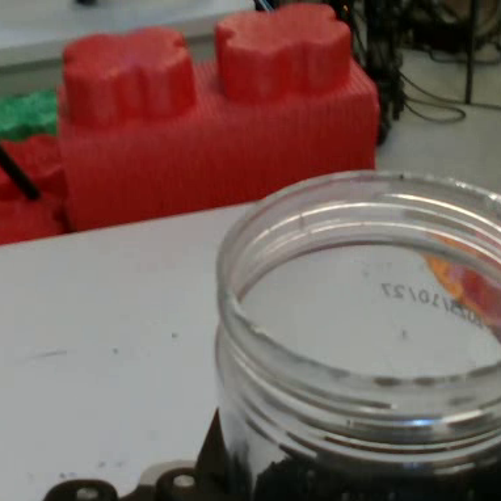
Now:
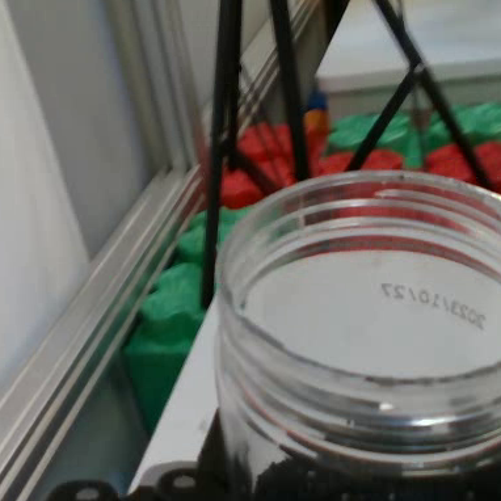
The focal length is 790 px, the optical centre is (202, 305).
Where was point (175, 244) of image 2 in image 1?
out of view
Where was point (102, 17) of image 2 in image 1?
out of view
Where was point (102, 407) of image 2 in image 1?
out of view
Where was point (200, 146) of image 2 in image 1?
out of view
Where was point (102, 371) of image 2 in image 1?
out of view
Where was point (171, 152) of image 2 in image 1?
out of view
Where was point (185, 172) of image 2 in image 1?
out of view
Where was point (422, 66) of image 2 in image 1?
out of view
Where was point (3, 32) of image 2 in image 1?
out of view
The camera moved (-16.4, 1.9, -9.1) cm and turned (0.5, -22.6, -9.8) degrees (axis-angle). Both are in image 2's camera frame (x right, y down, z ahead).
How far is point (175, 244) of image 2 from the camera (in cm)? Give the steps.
In image 1: out of view, so can't triangulate
Depth by eye ≈ 106.7 cm
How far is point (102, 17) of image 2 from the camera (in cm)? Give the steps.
In image 1: out of view, so can't triangulate
Depth by eye ≈ 104.1 cm
